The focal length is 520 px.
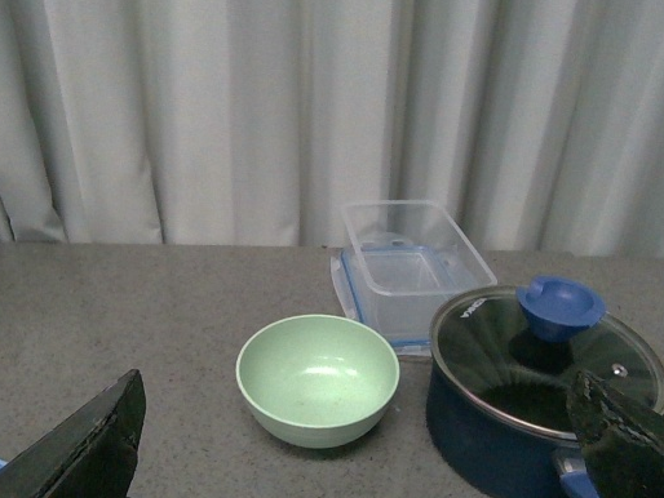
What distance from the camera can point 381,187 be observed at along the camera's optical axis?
2.236 ft

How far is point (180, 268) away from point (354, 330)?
285 mm

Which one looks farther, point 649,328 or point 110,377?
point 649,328

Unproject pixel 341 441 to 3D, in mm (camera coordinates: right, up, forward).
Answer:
(7, -145, 380)

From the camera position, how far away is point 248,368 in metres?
0.424

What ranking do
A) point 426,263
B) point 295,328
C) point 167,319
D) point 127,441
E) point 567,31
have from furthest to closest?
point 426,263 > point 567,31 > point 167,319 > point 295,328 > point 127,441

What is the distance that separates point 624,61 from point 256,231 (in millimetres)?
498

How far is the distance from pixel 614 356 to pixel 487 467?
0.123 metres

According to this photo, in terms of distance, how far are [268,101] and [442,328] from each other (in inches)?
13.99

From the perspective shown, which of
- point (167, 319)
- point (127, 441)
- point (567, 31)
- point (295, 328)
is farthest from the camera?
point (567, 31)

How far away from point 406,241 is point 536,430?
1.348 ft

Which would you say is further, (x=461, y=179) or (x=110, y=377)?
(x=461, y=179)

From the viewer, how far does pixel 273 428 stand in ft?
1.242

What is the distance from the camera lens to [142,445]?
0.408m

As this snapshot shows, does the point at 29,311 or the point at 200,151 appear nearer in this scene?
the point at 29,311

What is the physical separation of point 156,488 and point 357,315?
0.266 meters

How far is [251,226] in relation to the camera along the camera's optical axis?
69.5cm

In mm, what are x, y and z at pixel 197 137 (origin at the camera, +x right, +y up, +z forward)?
(-167, 138, 631)

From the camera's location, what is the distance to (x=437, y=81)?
0.640 meters

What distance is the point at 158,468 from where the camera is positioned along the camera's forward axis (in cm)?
38.8

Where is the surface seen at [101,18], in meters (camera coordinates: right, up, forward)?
(-0.254, 0.254, 0.559)

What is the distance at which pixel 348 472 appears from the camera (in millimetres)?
395

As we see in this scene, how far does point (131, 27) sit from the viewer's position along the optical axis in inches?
22.87
